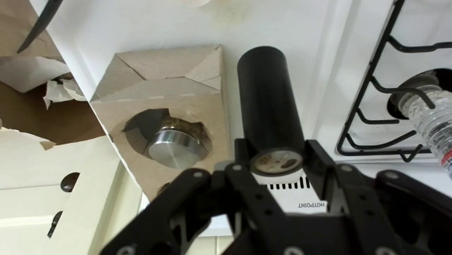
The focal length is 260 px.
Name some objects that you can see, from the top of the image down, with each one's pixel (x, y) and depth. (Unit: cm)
1. white stove: [328, 46], 26.3 cm
2. brown cardboard box: [186, 82], 22.4 cm
3. brown cardboard box: [71, 121], 57.0 cm
4. clear plastic bottle: [434, 125], 34.8 cm
5. metal lidded jar: [178, 143], 22.3 cm
6. black metal pan support: [407, 156], 44.8 cm
7. cream cabinet door: [37, 217], 65.0 cm

